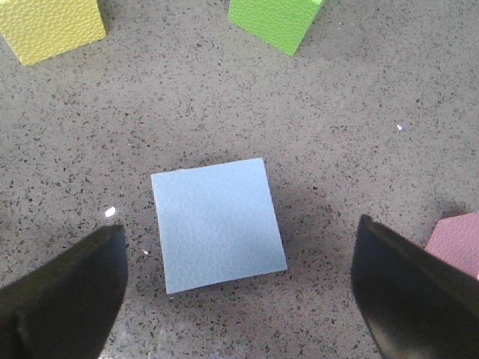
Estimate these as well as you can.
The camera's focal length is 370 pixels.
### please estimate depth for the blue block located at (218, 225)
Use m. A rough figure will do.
The blue block located at (218, 225) is at a depth of 0.18 m.

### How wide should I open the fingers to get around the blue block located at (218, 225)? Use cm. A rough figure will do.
The blue block located at (218, 225) is roughly 6 cm across.

